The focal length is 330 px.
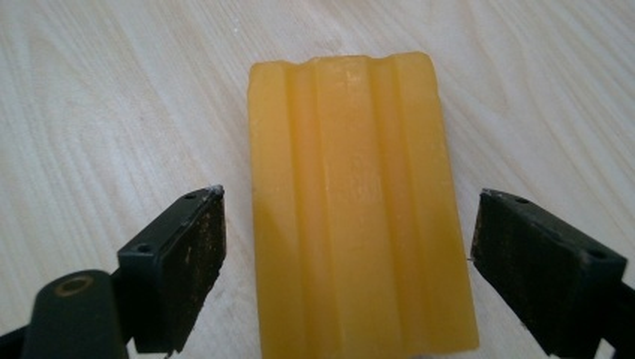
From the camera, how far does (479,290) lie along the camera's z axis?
0.137 metres

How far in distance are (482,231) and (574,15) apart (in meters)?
0.144

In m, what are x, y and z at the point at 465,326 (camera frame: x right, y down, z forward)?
(0.049, 0.049, 0.107)

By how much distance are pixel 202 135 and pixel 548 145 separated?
0.513 ft

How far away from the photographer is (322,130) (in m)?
0.117

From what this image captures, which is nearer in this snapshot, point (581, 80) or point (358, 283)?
point (358, 283)

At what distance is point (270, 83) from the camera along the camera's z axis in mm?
122

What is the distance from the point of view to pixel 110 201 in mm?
139

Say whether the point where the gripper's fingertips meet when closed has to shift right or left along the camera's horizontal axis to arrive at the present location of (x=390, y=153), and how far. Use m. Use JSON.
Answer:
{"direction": "right", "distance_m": 0.018}

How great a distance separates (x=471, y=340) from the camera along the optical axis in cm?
10.6

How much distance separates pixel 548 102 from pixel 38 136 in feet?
0.764

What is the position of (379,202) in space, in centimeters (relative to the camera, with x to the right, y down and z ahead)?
(2.2, 0.8, 11.3)

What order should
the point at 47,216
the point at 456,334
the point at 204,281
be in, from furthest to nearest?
the point at 47,216
the point at 456,334
the point at 204,281

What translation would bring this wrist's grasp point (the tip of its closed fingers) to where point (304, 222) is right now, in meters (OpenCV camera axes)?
(-0.013, 0.008, 0.000)

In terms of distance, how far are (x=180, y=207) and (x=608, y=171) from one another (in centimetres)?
17.8

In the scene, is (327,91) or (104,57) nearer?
(327,91)

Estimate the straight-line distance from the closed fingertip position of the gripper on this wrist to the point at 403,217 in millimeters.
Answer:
22

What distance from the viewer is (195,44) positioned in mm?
152

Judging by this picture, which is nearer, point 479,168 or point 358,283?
point 358,283

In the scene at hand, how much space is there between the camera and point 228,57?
0.496 feet

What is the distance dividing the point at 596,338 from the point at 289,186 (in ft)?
0.284

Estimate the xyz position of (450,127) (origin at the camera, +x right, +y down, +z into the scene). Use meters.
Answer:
(0.061, -0.023, 0.148)

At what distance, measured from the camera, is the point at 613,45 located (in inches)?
6.20

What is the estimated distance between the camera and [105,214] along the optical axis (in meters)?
0.138

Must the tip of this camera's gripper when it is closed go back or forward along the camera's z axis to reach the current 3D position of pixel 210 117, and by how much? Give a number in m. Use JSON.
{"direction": "forward", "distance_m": 0.034}

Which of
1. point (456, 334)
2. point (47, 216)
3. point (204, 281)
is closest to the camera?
point (204, 281)

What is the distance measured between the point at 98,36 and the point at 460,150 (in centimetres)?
17.6
